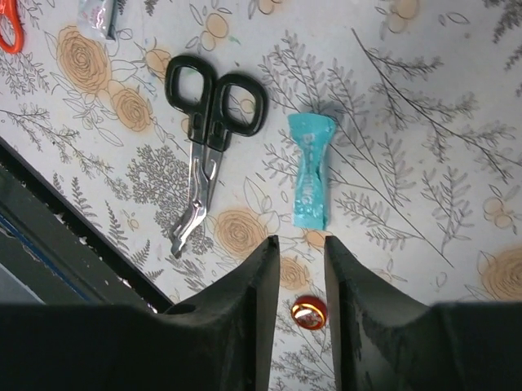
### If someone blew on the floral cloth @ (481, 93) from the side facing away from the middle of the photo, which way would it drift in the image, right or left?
left

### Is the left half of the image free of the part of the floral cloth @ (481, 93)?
yes

